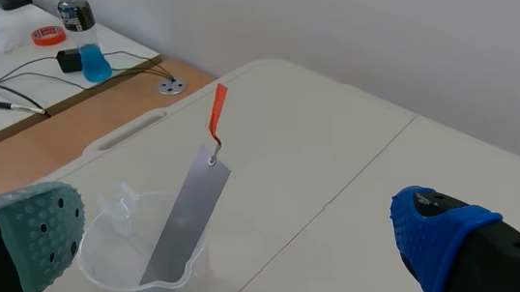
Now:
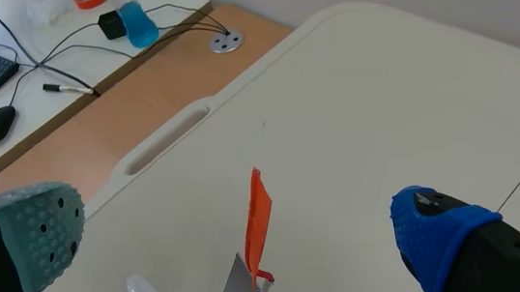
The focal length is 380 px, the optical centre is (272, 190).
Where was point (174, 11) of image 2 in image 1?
[127, 57]
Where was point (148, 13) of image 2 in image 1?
[105, 55]
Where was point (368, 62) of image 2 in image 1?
[281, 94]
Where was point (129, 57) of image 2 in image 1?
[82, 88]
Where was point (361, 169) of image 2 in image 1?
[272, 154]
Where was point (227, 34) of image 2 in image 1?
[173, 80]
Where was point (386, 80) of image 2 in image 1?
[292, 106]
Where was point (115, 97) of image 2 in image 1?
[66, 119]
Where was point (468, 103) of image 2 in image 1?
[342, 122]
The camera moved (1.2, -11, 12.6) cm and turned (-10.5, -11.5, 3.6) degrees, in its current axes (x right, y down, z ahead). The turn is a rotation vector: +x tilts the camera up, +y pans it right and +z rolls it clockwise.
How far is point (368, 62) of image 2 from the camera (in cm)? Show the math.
Same point in image 1: (281, 94)
Lens distortion: small
Corrected for the turn = (281, 94) rotated by (10.5, 11.5, -3.6) degrees = (353, 9)
Parallax in y = 9 - 62 = -53 px
Pixels from centre = 9 - 190 = -181 px
Depth = (focal length * move down - pixels from centre * move ahead) / parallax = (380 * (-11) - (-181) * 12.6) / (-53) = (-4180 - (-2280.6)) / (-53) = -1899.4 / (-53) = 35.8 cm
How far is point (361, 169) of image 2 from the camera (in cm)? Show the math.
Same point in image 1: (272, 154)
Lens distortion: small
Corrected for the turn = (272, 154) rotated by (10.5, 11.5, -3.6) degrees = (346, 78)
Parallax in y = 78 - 169 = -91 px
Pixels from centre = 78 - 190 = -112 px
Depth = (focal length * move down - pixels from centre * move ahead) / parallax = (380 * (-11) - (-112) * 12.6) / (-91) = (-4180 - (-1411.2)) / (-91) = -2768.8 / (-91) = 30.4 cm
